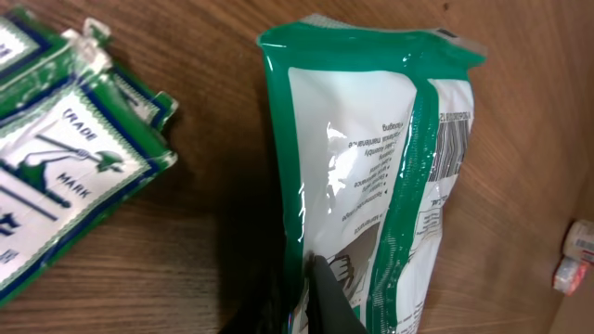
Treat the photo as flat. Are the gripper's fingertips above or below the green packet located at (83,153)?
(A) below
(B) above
A
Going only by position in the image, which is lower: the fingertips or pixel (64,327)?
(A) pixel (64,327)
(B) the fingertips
A
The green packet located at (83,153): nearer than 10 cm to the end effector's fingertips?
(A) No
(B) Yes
B
